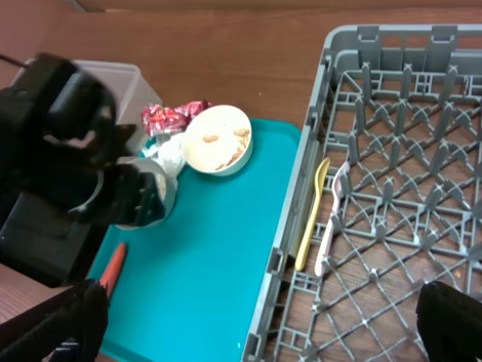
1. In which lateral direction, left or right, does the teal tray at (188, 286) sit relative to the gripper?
left
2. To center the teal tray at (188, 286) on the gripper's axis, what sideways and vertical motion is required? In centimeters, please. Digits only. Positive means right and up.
-11.3, -28.7
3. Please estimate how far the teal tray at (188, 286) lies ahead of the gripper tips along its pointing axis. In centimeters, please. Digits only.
31.2
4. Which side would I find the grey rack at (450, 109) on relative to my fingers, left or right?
right
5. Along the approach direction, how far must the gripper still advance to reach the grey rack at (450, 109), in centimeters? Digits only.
32.1
